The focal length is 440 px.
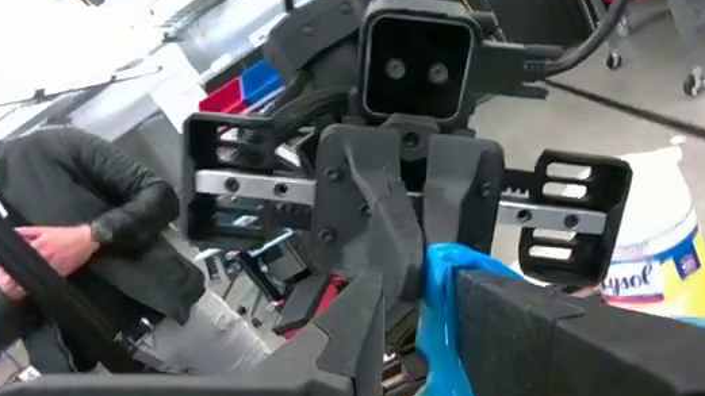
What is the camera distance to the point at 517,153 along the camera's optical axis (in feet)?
10.505

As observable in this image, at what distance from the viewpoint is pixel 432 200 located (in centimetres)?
14.3

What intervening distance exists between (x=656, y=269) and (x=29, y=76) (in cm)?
506.4

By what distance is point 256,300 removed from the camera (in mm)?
3009

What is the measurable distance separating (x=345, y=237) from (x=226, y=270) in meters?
3.061

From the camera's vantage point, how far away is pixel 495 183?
0.165 metres

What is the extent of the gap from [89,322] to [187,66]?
4.963 meters

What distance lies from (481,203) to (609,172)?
0.063m

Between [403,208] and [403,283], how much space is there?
28 mm

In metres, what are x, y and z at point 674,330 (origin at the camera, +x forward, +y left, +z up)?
(0.047, -0.036, -0.015)

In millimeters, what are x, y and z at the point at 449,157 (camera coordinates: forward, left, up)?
(160, -36, 15)

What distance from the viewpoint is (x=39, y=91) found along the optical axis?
4.267m

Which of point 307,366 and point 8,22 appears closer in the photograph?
point 307,366

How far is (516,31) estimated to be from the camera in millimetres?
4265

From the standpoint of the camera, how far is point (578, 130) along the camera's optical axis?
296.0 centimetres

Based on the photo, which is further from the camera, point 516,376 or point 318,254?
point 318,254

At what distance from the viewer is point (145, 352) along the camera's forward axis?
647 millimetres

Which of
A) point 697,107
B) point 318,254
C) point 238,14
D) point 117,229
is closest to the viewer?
point 318,254

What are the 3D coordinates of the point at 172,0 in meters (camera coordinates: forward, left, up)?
(4.605, 1.845, 2.033)

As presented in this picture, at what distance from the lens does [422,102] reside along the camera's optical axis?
0.194 m

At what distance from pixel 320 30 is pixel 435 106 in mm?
89

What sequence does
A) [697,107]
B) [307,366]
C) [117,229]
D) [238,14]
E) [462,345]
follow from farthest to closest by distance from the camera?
1. [238,14]
2. [697,107]
3. [117,229]
4. [462,345]
5. [307,366]

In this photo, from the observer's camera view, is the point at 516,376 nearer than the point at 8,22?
Yes
